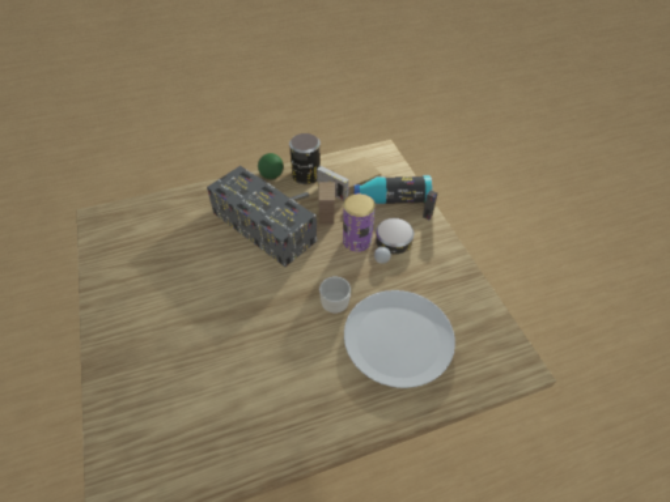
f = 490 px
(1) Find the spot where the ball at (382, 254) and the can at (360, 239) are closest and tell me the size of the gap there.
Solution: 1.0 inches
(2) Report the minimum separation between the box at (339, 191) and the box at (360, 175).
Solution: 0.5 inches
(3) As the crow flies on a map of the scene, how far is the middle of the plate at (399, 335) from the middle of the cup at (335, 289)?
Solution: 6.1 inches
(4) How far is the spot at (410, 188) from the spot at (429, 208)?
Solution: 2.6 inches
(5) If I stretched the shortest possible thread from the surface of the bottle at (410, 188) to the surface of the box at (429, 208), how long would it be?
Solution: 0.6 inches
